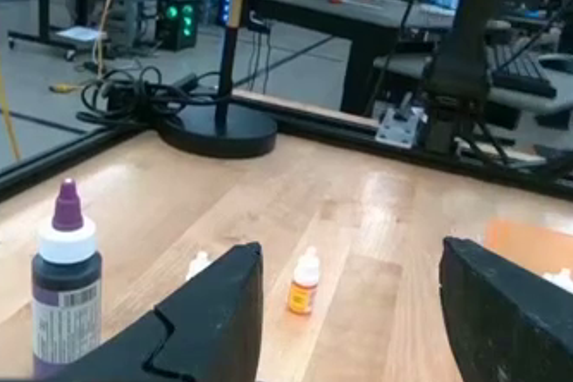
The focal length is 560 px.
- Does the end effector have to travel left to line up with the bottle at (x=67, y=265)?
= Yes.
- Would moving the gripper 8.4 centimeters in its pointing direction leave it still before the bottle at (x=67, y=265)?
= Yes.
